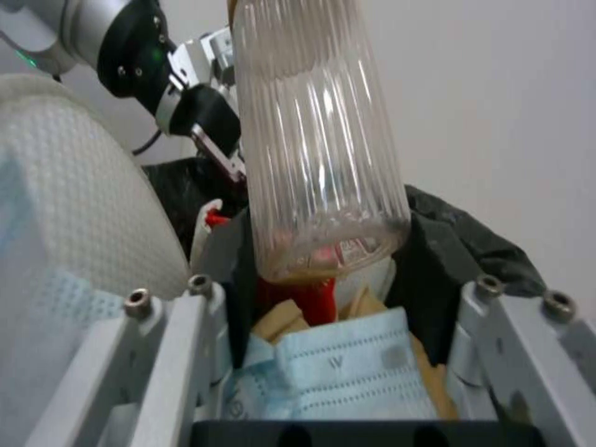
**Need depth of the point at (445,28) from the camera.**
0.381 m

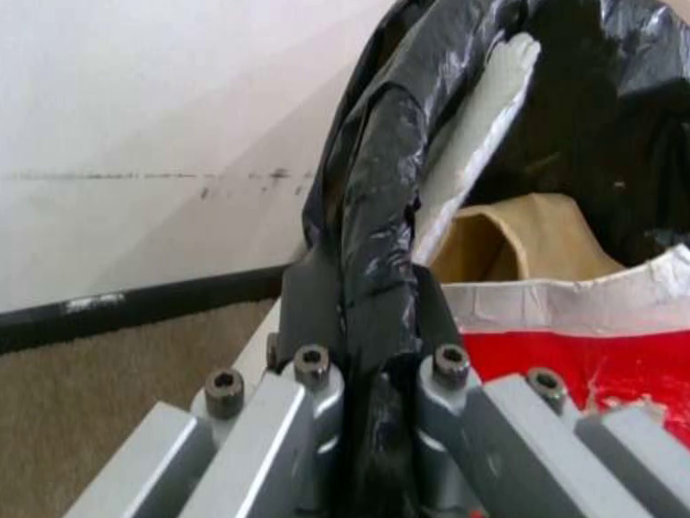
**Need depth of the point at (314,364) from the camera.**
0.091 m

